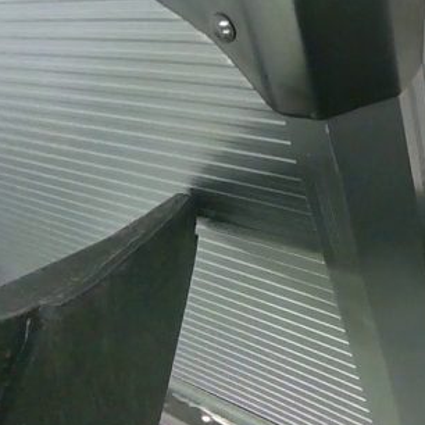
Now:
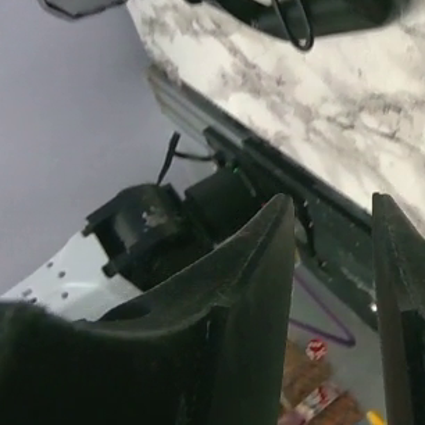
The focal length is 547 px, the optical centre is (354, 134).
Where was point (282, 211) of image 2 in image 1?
on the gripper
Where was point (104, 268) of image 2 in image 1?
out of view
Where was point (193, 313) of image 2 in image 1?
on the gripper
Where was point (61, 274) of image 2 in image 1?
out of view
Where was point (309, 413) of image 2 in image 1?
out of view
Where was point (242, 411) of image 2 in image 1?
on the gripper
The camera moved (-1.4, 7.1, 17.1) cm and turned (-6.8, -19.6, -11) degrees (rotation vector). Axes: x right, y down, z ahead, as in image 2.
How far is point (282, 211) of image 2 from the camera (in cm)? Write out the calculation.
Same point in image 1: it moves with the camera, so can't triangulate
Estimated depth ≈ 12.8 cm
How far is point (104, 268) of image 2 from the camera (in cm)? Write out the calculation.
Same point in image 1: out of view, so can't triangulate
Estimated depth ≈ 44.3 cm
